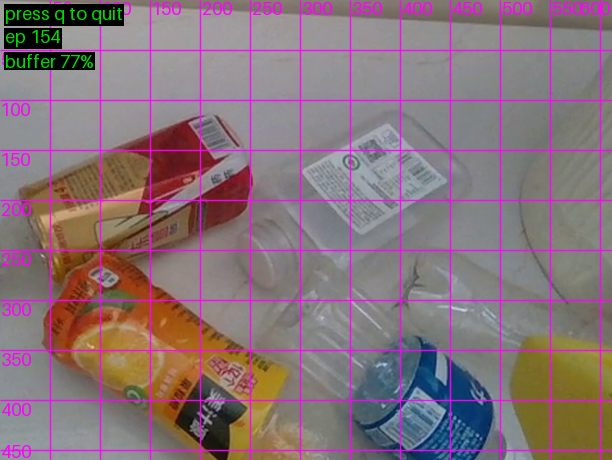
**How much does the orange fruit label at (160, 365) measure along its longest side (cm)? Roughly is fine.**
12

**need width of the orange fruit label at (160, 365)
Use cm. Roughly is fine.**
5

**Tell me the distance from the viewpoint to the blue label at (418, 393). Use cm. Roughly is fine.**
28

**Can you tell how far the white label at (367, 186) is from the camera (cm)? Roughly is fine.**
37

